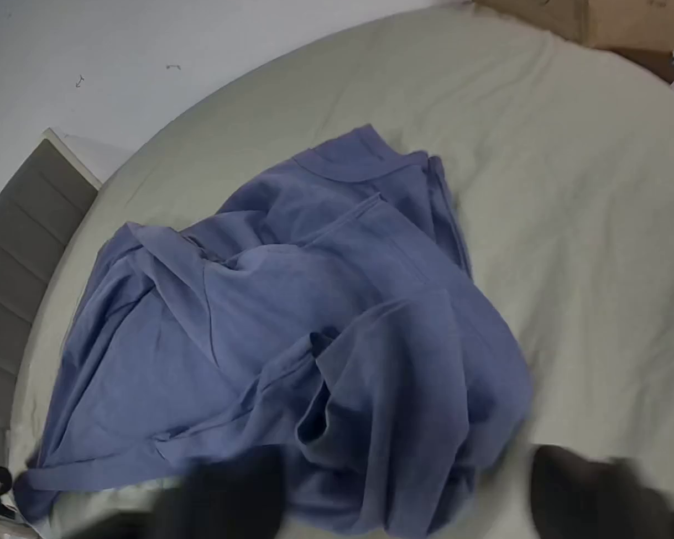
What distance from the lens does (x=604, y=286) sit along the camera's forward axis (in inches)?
5.13

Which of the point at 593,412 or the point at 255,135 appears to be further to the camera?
the point at 255,135

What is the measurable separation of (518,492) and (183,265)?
0.266 m

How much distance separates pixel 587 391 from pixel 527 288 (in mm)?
65

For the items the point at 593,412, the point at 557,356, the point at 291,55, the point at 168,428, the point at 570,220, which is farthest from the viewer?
the point at 291,55

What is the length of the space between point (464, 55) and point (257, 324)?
1.456ft

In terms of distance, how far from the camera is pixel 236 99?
0.660 m

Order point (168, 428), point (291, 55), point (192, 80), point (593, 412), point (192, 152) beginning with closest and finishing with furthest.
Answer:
point (593, 412) < point (168, 428) < point (192, 152) < point (291, 55) < point (192, 80)

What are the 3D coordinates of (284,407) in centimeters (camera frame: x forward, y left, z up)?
(16.7, 3.2, -7.6)

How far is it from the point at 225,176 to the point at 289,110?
0.468ft

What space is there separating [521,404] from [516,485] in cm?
3.9

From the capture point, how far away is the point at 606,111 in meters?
0.206

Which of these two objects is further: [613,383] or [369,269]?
[369,269]

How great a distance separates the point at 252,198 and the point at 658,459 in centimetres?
33.7

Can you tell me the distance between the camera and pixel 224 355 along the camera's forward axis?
201 millimetres

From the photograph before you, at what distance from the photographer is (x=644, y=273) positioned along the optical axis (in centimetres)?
12.2

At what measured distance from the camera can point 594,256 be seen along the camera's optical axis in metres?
0.142

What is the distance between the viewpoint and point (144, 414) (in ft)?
0.728

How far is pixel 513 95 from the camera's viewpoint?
10.36 inches

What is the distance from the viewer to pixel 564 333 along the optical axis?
0.128 meters

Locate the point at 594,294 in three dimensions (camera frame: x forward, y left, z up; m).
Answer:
(0.131, -0.138, -0.009)

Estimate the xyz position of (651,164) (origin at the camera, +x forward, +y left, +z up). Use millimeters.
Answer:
(156, -242, 100)

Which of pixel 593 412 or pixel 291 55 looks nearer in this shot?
pixel 593 412
